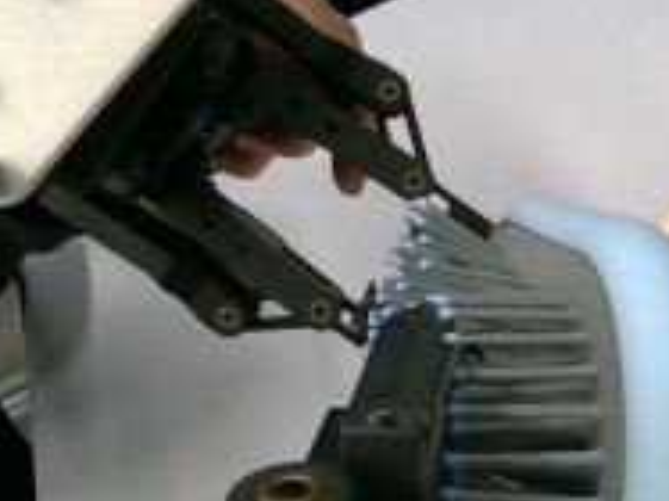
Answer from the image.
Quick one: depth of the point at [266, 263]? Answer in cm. About 19.7 centimeters.
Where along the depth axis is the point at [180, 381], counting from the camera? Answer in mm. About 417 millimeters.
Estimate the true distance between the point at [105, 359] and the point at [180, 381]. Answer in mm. About 54 millimeters.
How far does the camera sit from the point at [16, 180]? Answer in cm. About 16.1 centimeters.
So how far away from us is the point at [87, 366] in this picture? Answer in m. About 0.449 meters.
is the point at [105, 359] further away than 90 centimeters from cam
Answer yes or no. No.
